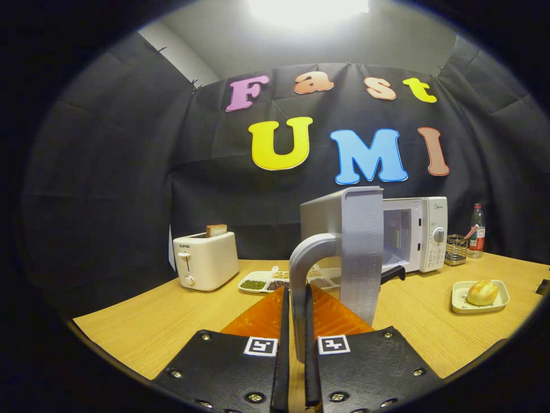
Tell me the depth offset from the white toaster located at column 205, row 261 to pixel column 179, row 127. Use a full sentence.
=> The depth of pixel column 179, row 127 exceeds that of the white toaster located at column 205, row 261 by 488 mm.
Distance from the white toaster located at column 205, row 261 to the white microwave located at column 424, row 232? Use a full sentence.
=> The white toaster located at column 205, row 261 lies at a distance from the white microwave located at column 424, row 232 of about 577 mm.
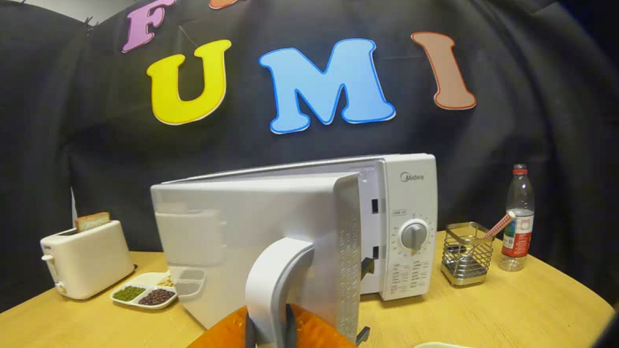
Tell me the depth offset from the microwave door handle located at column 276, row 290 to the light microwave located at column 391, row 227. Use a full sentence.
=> The depth of the light microwave located at column 391, row 227 exceeds that of the microwave door handle located at column 276, row 290 by 213 mm.
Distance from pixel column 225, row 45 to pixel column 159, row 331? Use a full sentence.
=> Pixel column 225, row 45 lies at a distance from pixel column 159, row 331 of about 866 mm.
